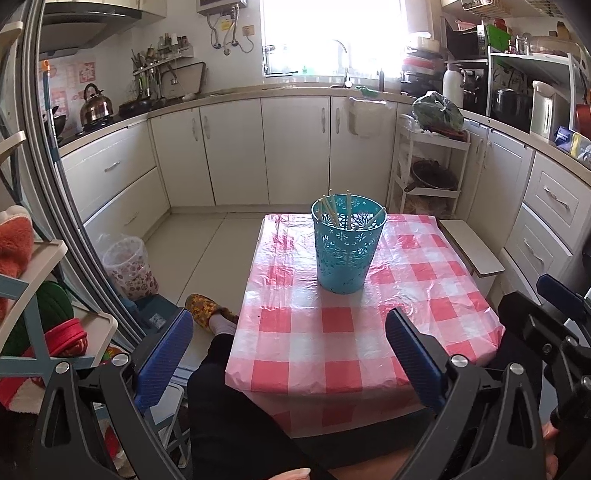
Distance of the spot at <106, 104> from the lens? about 0.94 metres
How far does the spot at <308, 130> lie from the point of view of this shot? about 1.21 metres
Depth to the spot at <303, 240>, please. about 0.60 metres
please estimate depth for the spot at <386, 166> about 1.28 metres
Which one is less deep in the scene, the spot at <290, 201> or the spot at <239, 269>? the spot at <239, 269>
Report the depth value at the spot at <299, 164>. about 1.34 metres
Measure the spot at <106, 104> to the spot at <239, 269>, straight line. about 1.35 metres
